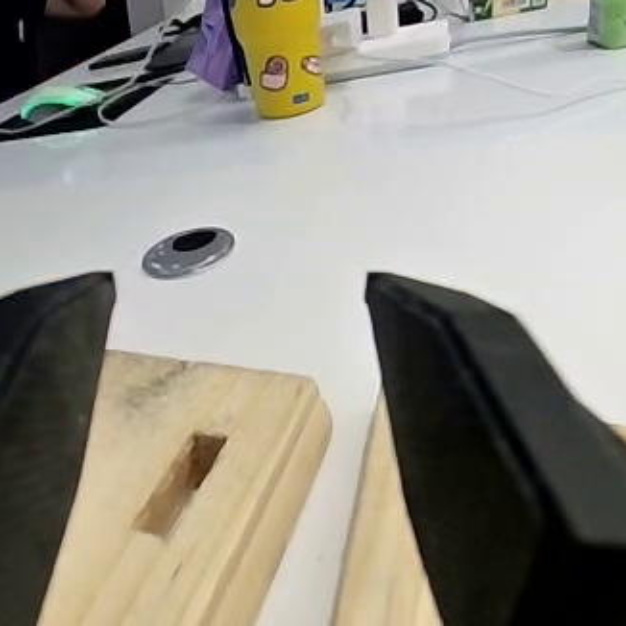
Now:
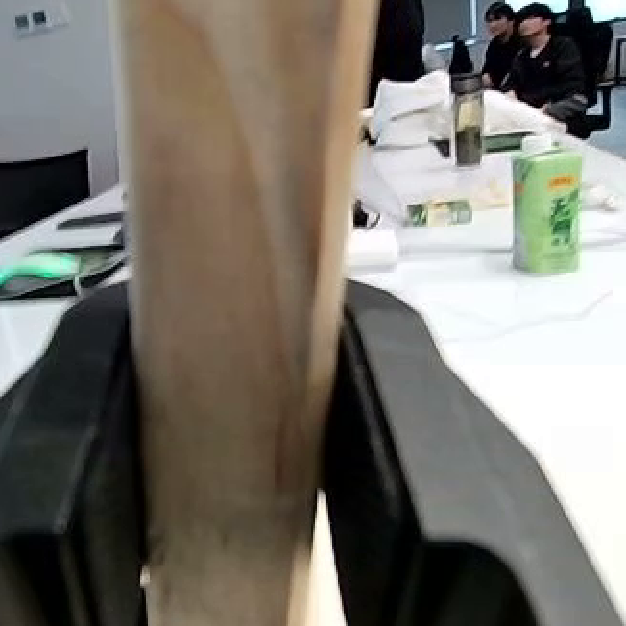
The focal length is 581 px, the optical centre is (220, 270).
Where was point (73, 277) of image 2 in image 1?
[98, 105]
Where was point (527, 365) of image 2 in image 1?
[583, 134]
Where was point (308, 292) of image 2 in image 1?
moved
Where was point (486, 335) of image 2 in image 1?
[540, 109]
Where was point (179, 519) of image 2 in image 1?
moved
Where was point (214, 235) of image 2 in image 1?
moved
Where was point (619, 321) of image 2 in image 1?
out of view
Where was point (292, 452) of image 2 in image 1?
moved
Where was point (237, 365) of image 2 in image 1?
moved
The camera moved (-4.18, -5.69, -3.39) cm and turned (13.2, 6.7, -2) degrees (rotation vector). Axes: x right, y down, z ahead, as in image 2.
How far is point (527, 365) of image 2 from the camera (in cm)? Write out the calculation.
Same point in image 1: (583, 134)
Lens distortion: small
With the camera's turn undone = (583, 134) rotated by (-13.2, -6.7, 2) degrees = (489, 285)
Disparity in y = 285 - 365 = -80 px
Pixels from centre = 285 - 270 = 15 px
Depth = (focal length · move down - pixels from centre · move ahead) / disparity = (581 · (-5.69) - 15 · (-3.39)) / (-80) = (-3305.89 - (-50.85)) / (-80) = -3255.04 / (-80) = 40.7 cm
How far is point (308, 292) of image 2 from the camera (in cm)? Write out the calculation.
Same point in image 1: it moved, so can't triangulate
Depth ≈ 6.1 cm
